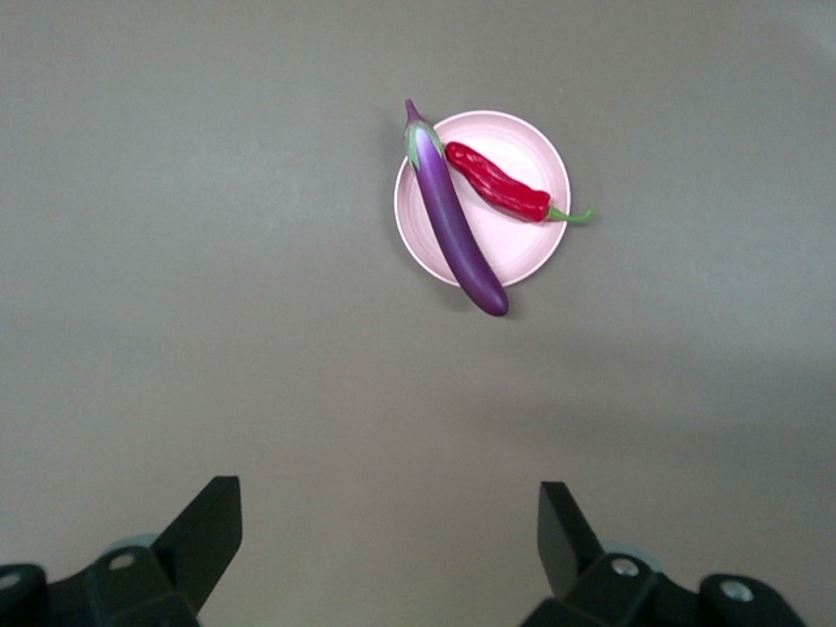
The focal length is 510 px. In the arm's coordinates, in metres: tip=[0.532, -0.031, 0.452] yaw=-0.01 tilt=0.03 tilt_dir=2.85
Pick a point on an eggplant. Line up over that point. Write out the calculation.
Eggplant: pixel (468, 264)
Spot straight below the gripper: (424, 340)
Error right in the image ≈ 0.050 m
Error up in the image ≈ 0.089 m
Image right, in the arm's axes = (cos(yaw), sin(yaw)) = (cos(-0.01), sin(-0.01)) = (1.000, -0.010)
Image up, in the arm's axes = (-sin(yaw), cos(yaw)) = (0.010, 1.000)
Move = error right × image right + error up × image up = 0.050 × (1.000, -0.010) + 0.089 × (0.010, 1.000) = (0.051, 0.088) m
Goal = tip + move = (0.532, -0.031) + (0.051, 0.088) = (0.583, 0.057) m
Distance to move = √(0.051² + 0.088²) = 0.102 m
Already lined up (within 0.02 m)? 0.102 ≥ 0.02, so no
